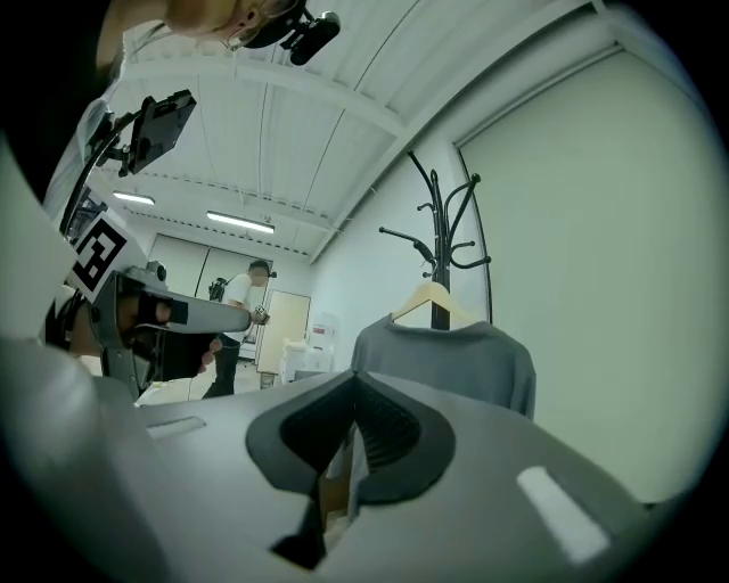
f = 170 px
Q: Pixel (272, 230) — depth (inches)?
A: 103.2 inches
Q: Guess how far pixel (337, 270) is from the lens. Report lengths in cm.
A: 265.0 centimetres
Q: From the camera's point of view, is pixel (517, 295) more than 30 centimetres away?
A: Yep
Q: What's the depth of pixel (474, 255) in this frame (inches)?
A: 32.9 inches
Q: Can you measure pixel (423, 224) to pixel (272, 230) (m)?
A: 2.519 metres
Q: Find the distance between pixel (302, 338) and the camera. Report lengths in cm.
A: 358.9 centimetres
